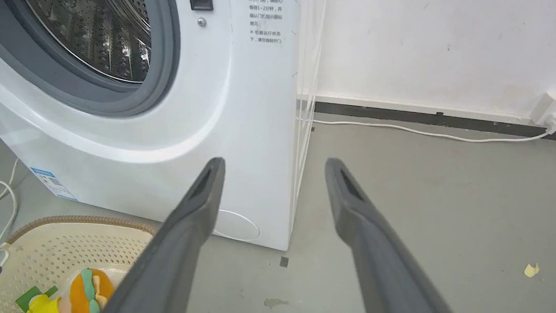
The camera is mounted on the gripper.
[request] The washing machine located at (196, 96) is how far from the camera (cm)?
[reply] 31.9
[request] How far are the yellow scrap located at (530, 269) and the spot at pixel (331, 38) from each other (cm)?
[reply] 71.0
[request] Need depth of the yellow scrap located at (530, 269) from the camera. [cm]
[reply] 52.3
[request] Who is nearer to the camera, the spot at pixel (481, 108) or the cream basket located at (67, 220)?
[reply] cream basket located at (67, 220)
[request] The spot at pixel (455, 63): more than 50 centimetres from the lens or not? Answer yes or no.
[reply] yes
[request] The plush laundry located at (78, 298) — depth (cm)?
[reply] 40.0
[request] Work out how far the spot at pixel (331, 38) is from the camera's viewpoint. [cm]
[reply] 72.1
